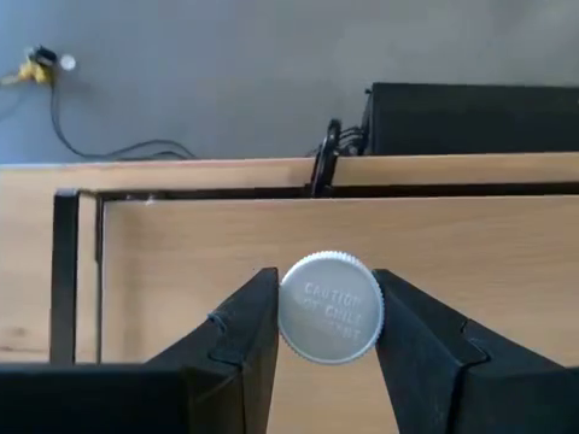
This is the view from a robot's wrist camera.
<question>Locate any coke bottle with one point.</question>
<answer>Not in view.</answer>
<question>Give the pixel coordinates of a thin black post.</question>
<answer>[64, 275]</answer>
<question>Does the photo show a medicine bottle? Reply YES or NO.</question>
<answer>YES.</answer>
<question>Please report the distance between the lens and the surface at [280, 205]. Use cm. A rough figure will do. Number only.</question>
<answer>19</answer>
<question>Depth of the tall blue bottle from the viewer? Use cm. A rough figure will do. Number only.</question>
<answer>Can't see any tall blue bottle.</answer>
